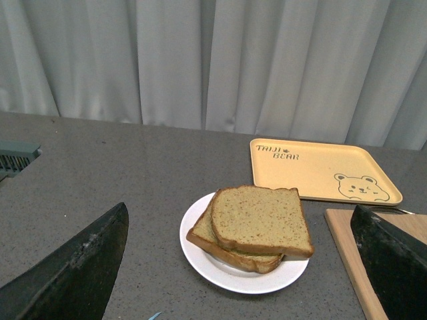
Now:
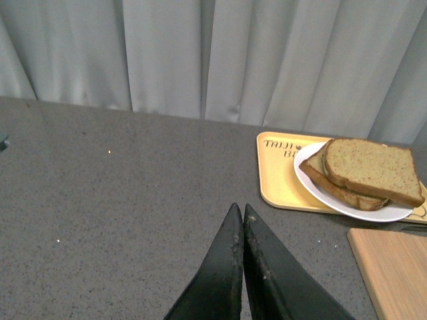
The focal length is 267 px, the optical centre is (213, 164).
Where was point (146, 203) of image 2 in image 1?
[160, 194]
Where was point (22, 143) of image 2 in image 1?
[52, 151]
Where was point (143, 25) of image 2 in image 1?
[153, 53]
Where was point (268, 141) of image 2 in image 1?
[260, 145]
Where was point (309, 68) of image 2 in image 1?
[291, 84]
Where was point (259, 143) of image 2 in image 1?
[252, 148]
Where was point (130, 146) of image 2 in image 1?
[143, 152]
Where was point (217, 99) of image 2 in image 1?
[216, 111]
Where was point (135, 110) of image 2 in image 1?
[145, 123]
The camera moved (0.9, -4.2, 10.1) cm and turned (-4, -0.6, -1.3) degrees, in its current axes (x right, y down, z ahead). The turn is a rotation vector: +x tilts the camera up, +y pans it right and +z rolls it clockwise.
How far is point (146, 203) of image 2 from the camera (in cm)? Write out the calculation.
Match in image 1: (160, 194)
Lens distortion: small
Without the rotation = (160, 194) rotated by (4, 0.6, 1.3) degrees = (163, 174)
Disparity in y = 174 - 203 = -29 px
Pixels from centre = 174 - 164 = 10 px
Depth = (focal length * move down - pixels from centre * move ahead) / disparity = (267 * (-4.2) - 10 * 10.1) / (-29) = (-1121.4 - 101) / (-29) = -1222.4 / (-29) = 42.2 cm
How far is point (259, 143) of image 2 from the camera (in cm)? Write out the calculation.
Match in image 1: (252, 148)
Lens distortion: small
Without the rotation = (252, 148) rotated by (4, 0.6, 1.3) degrees = (256, 130)
Disparity in y = 130 - 143 = -13 px
Pixels from centre = 130 - 164 = -34 px
Depth = (focal length * move down - pixels from centre * move ahead) / disparity = (267 * (-4.2) - (-34) * 10.1) / (-13) = (-1121.4 - (-343.4)) / (-13) = -778 / (-13) = 59.8 cm
